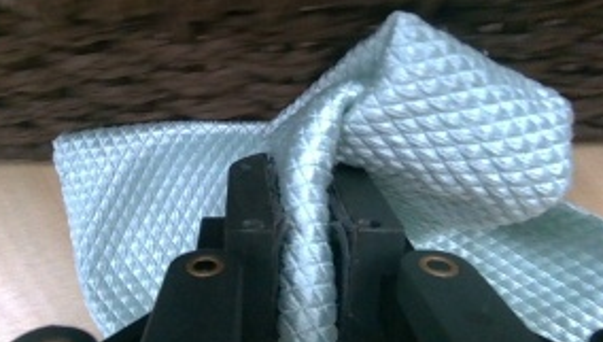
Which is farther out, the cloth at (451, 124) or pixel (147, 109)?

pixel (147, 109)

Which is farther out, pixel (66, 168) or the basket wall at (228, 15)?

pixel (66, 168)

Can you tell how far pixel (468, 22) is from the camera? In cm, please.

8.0 cm

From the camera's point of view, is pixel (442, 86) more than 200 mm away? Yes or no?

no

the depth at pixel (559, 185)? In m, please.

0.086 m

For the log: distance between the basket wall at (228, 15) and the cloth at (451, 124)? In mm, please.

44 mm

